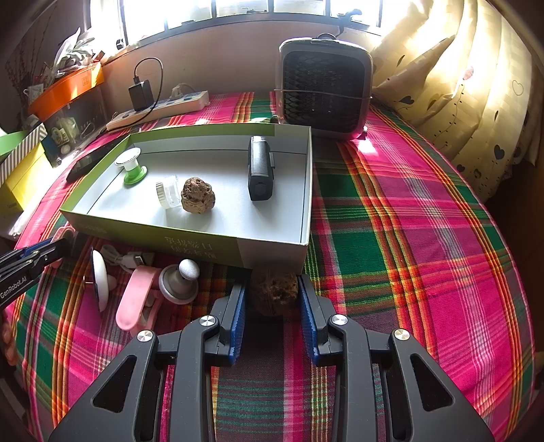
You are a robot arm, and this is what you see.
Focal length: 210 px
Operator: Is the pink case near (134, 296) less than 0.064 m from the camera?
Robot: no
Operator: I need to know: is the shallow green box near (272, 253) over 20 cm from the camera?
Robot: no
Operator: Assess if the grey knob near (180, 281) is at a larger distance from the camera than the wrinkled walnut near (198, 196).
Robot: no
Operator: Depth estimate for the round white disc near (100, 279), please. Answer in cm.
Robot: 9.9 cm
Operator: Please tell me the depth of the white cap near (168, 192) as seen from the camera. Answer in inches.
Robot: 6.1 in
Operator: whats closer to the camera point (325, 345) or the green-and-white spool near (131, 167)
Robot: point (325, 345)
